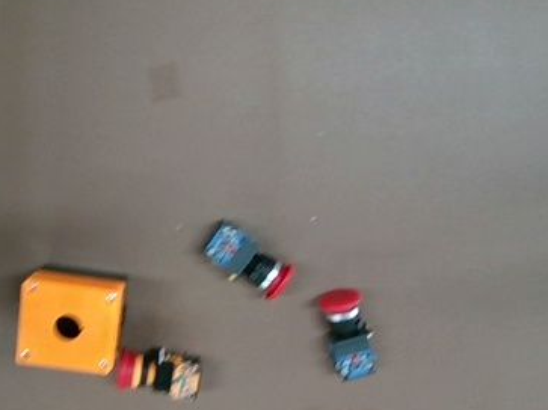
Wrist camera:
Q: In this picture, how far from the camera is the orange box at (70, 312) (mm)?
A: 468mm
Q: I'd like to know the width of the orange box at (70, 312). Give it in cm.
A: 7.9cm
